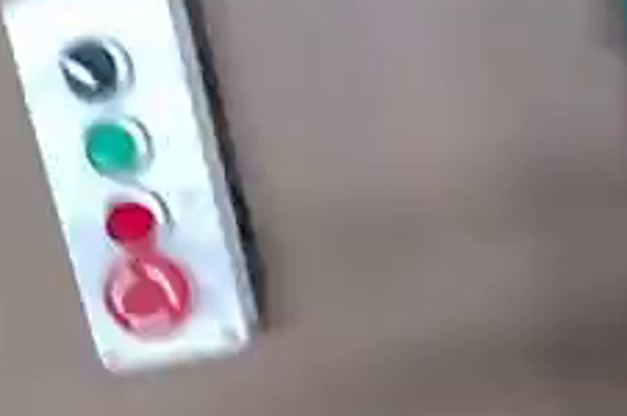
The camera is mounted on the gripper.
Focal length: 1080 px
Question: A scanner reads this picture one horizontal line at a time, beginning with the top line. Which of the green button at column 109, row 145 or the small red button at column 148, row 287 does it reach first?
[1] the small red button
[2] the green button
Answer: [2] the green button

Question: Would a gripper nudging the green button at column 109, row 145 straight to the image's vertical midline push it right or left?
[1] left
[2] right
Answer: [2] right

